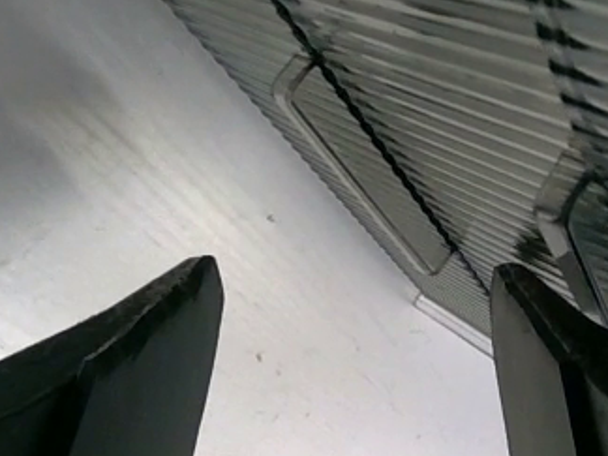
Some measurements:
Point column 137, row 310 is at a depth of 12 cm.
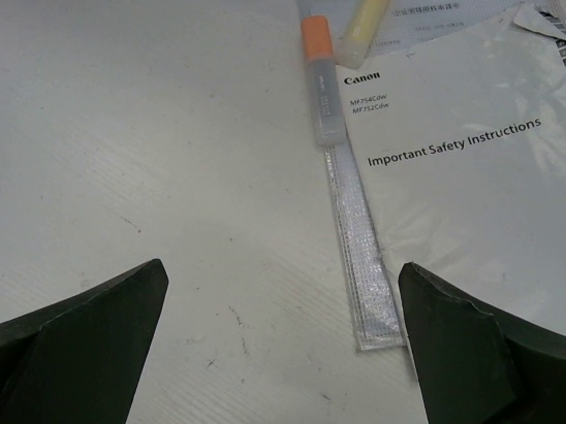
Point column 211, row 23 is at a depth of 38 cm.
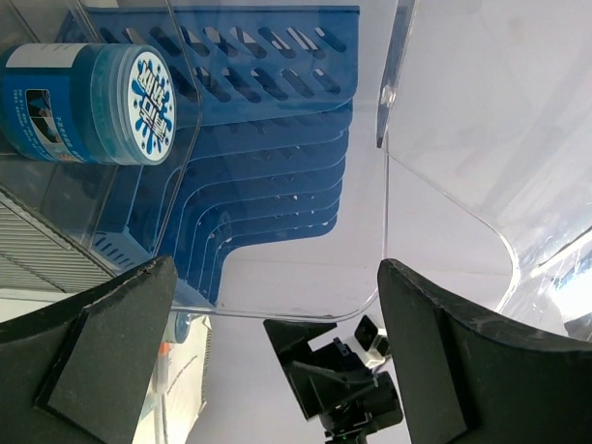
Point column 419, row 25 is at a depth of 46 cm.
